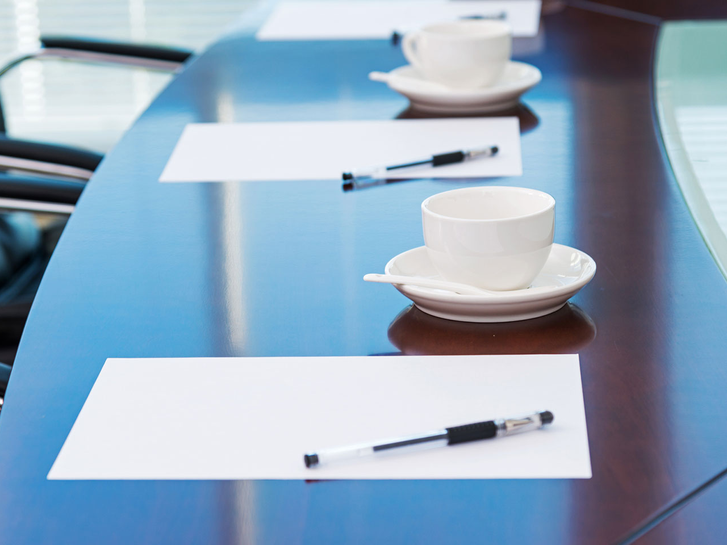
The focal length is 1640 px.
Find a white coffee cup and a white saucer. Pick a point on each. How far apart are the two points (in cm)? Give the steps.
White coffee cup: pixel (489, 234), depth: about 105.9 cm
White saucer: pixel (497, 306), depth: about 107.1 cm
Gap across the image: about 4.7 cm
Depth gap = 107.1 - 105.9 = 1.2 cm
Distance = sqrt(gap across the image^2 + depth gap^2) = sqrt(4.7^2 + 1.2^2) = 4.9 cm
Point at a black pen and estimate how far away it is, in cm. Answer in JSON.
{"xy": [437, 438], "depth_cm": 93.6}
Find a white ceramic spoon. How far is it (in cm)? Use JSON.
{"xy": [443, 285], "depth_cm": 107.8}
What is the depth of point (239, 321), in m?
1.106
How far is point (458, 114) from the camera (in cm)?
162.7
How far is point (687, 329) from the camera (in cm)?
105.4
